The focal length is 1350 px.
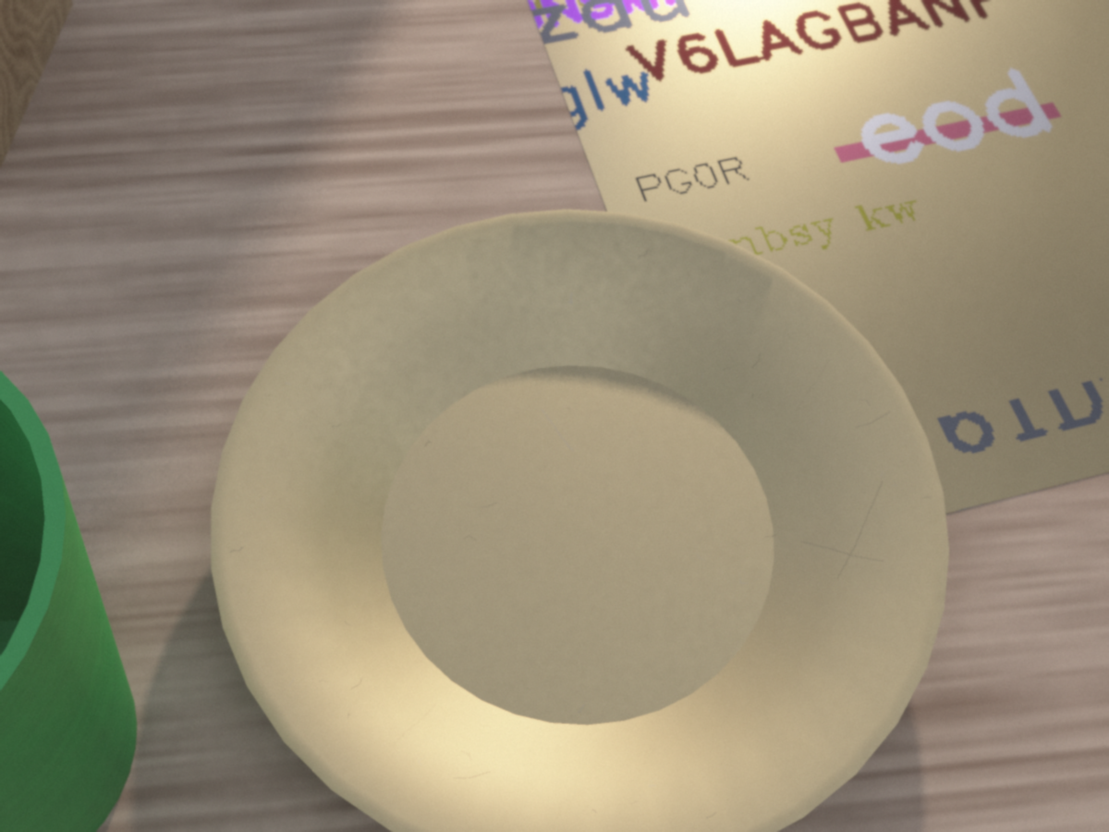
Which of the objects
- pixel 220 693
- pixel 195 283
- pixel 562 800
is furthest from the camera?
pixel 195 283

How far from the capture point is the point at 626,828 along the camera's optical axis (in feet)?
0.842

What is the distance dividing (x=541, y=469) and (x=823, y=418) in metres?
0.065

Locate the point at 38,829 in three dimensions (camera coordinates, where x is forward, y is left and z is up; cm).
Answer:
(23.9, 9.1, -7.3)

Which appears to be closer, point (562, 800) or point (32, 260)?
point (562, 800)

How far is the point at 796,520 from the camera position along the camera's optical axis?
30.1 centimetres

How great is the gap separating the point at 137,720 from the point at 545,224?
14.4 cm

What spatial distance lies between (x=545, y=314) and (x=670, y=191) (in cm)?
5.7

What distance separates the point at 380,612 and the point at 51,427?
9.3 centimetres

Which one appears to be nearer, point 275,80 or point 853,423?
point 853,423

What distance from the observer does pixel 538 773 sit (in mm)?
268

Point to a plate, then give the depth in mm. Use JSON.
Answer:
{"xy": [578, 534], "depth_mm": 301}

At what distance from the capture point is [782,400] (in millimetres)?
312

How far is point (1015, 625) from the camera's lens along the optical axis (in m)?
0.297

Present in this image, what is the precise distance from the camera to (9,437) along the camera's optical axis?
0.721 feet

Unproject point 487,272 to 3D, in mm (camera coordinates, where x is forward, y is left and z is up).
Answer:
(321, 16, 34)

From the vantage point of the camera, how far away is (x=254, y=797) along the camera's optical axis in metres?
0.275

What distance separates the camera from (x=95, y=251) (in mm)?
340
